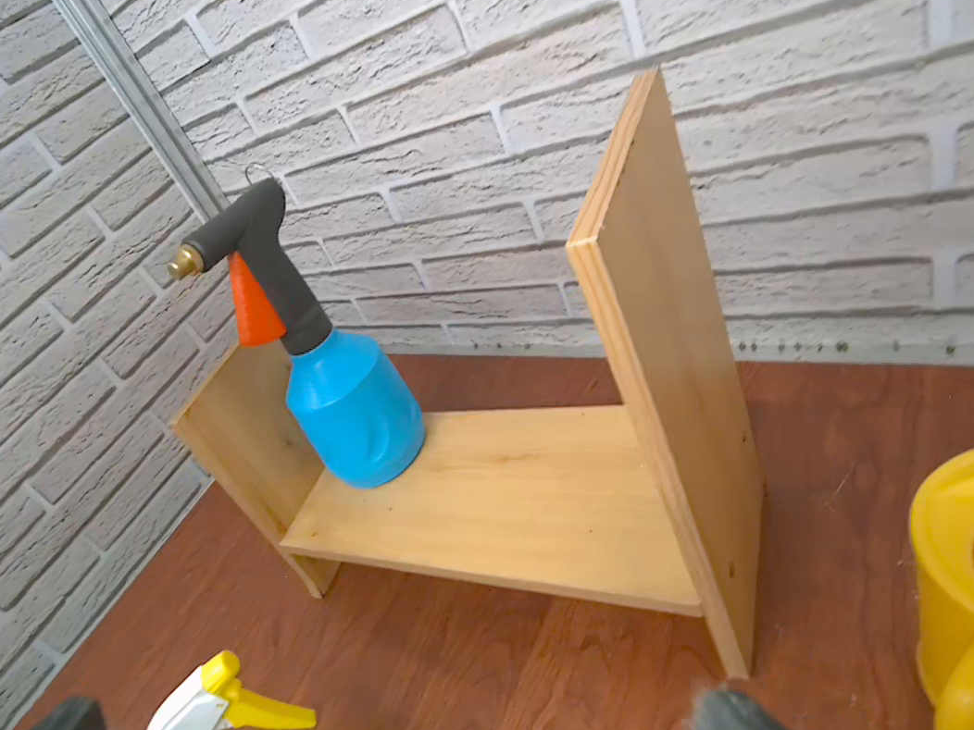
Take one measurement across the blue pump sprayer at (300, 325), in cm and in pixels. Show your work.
Physical size ~ 24.0 cm
Endpoints: (214, 217), (410, 463)
Apparent size = sqrt((410 - 214)**2 + (463 - 217)**2) = 315 px
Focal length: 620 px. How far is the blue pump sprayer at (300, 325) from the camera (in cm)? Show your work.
Depth = focal length * physical size / apparent size = 620 * 24.0 / 315 = 47.2 cm
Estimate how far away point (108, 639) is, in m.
0.698
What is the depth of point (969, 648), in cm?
25.0
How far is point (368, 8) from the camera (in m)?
0.569
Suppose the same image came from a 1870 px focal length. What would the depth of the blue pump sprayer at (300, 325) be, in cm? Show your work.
Depth = focal length * physical size / apparent size = 1870 * 24.0 / 315 = 142.5 cm
